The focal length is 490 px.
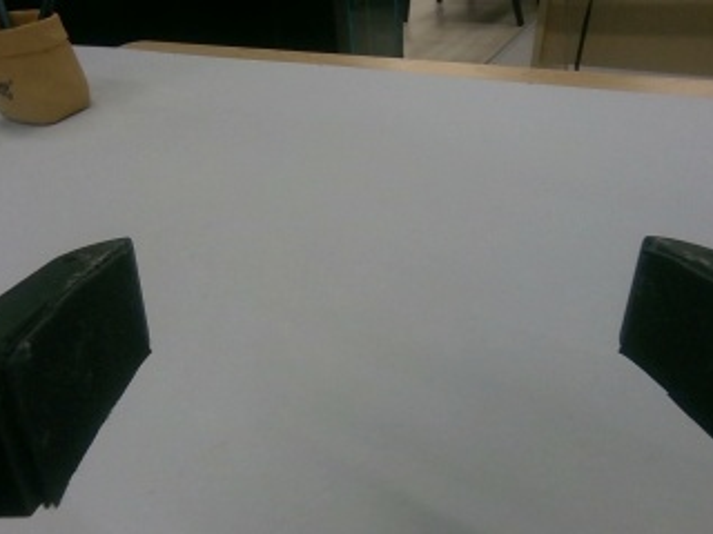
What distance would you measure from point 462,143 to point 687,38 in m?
1.345

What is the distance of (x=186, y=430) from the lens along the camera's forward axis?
6.65 inches

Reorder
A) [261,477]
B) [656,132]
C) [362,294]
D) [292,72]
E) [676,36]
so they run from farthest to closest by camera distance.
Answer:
[676,36], [292,72], [656,132], [362,294], [261,477]

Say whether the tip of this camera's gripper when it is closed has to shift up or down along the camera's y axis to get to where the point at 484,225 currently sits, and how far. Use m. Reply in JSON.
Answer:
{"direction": "up", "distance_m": 0.027}

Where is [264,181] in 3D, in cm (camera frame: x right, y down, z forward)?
(-5.8, -5.4, 30.3)

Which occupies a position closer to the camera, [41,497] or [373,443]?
[41,497]

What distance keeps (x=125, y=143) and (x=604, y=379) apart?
1.171 feet

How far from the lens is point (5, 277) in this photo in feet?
0.808

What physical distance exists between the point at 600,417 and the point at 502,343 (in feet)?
0.137

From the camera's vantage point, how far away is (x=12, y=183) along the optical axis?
33.1 centimetres

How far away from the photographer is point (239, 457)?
0.524ft

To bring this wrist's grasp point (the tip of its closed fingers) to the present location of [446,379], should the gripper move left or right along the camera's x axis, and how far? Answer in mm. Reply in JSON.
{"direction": "right", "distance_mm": 26}

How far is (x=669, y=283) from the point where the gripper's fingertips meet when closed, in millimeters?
55

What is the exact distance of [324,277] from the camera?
0.227 m

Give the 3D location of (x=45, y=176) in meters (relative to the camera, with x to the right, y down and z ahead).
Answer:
(-0.218, -0.063, 0.334)

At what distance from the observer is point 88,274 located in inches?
2.90

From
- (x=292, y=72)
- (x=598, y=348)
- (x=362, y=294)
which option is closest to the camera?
(x=598, y=348)

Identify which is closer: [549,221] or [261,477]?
[261,477]

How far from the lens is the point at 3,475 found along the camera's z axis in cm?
5.9

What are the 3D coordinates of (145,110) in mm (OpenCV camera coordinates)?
(-184, -138, 419)

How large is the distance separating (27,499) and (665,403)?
17.7cm

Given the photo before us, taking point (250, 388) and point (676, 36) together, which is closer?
point (250, 388)

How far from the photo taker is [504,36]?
114.15 inches

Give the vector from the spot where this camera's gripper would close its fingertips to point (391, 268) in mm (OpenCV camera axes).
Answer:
(9, -6, 116)

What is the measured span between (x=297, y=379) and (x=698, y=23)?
154.1cm

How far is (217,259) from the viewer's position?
24.5 cm

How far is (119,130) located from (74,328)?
0.373 meters
